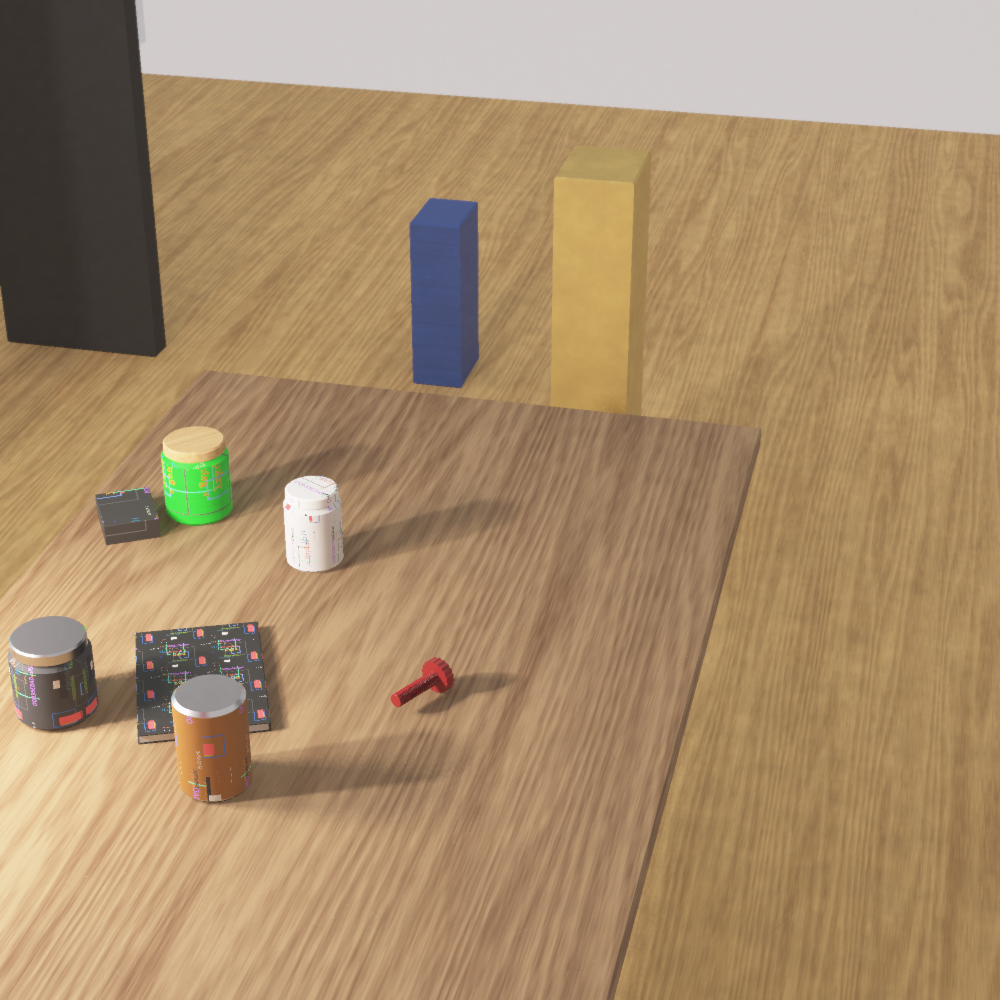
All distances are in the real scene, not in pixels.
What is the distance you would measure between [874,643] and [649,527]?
4.158ft

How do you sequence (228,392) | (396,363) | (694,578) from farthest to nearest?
(396,363), (228,392), (694,578)

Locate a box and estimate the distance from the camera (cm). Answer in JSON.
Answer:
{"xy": [127, 516], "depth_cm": 239.1}

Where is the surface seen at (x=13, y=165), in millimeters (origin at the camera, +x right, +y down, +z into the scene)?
(-1146, -788, 4523)

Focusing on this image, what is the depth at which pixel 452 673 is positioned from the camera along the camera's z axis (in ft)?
6.845

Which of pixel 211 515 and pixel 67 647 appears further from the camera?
pixel 211 515

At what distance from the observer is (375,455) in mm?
2597

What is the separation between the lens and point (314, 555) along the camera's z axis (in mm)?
2306

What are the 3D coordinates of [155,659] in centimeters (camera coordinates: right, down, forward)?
(-38.4, 17.8, 213.7)

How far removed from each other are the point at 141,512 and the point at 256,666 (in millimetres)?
368

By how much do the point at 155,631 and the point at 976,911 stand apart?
1.409 metres

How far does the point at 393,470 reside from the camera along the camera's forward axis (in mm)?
2559

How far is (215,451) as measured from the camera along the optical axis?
2.389 meters

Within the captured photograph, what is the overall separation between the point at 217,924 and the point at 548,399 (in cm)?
280.5

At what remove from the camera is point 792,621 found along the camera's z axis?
11.907ft

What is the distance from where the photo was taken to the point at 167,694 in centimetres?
207.7

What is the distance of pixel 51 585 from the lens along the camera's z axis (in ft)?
7.540

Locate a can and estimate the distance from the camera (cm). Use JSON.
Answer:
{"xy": [212, 738], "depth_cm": 188.8}

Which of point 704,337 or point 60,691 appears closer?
point 60,691
